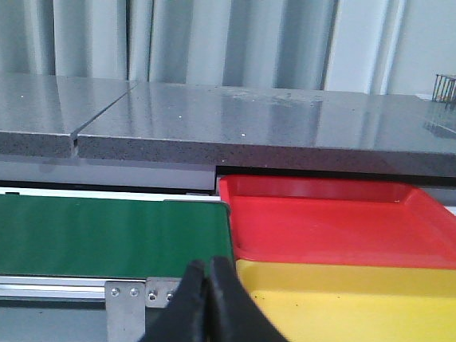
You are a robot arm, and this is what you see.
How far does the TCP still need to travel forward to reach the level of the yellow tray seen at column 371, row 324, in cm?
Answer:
Estimated 21 cm.
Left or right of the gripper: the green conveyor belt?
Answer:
My answer: left.
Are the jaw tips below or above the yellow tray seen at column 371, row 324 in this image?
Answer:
In the image, the jaw tips are above the yellow tray seen at column 371, row 324.
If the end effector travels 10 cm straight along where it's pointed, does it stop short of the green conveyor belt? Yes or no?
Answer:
Yes
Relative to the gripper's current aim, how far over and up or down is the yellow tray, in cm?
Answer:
16 cm to the right and 19 cm down in the gripper's own frame.
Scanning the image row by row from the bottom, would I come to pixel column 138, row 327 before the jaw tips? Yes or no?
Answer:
Yes.
